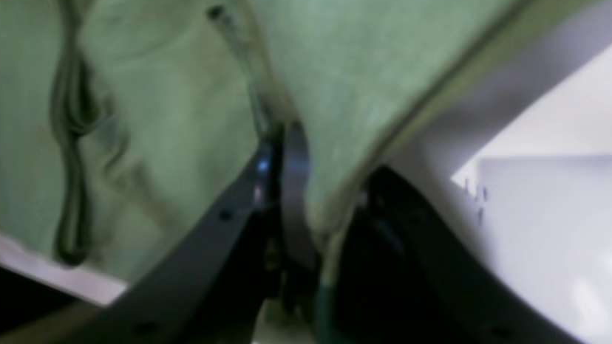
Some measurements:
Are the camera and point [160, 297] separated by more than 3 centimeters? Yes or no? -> yes
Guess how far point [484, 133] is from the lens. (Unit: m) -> roughly 0.131 meters
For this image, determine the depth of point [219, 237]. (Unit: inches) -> roughly 3.1 inches
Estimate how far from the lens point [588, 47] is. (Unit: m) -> roughly 0.114 meters
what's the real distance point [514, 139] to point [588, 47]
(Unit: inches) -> roughly 1.3 inches
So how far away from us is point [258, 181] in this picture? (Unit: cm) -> roughly 9.4 centimeters
